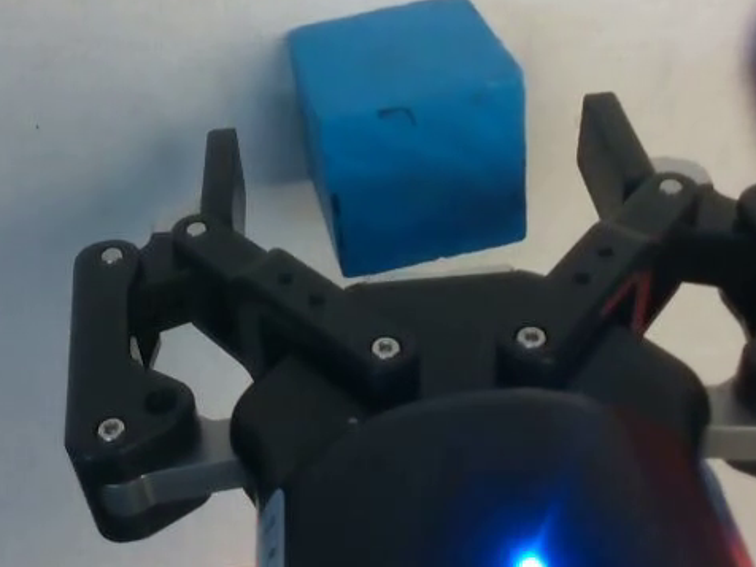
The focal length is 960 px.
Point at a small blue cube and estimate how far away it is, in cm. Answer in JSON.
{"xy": [412, 91], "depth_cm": 22.5}
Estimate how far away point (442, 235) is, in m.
0.245
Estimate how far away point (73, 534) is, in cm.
38.2
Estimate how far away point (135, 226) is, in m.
0.297
